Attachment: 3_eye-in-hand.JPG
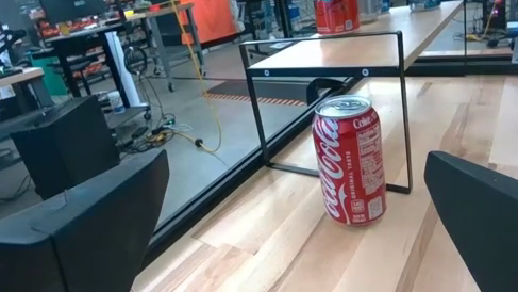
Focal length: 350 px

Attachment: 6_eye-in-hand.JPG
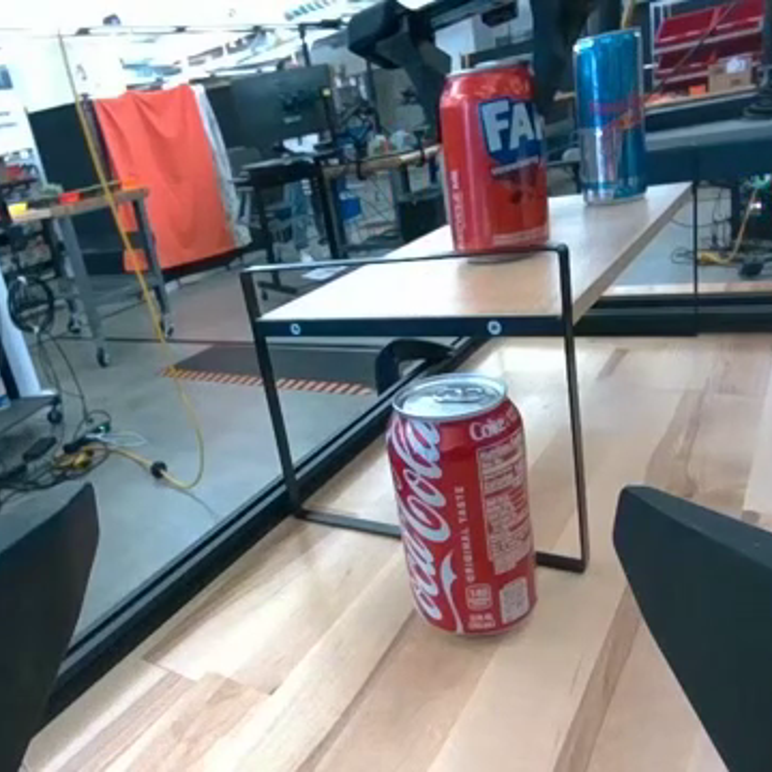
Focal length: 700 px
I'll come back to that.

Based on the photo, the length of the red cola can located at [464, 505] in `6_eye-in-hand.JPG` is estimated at 13.0 centimetres.
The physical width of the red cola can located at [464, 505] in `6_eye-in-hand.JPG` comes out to 6.3 centimetres.
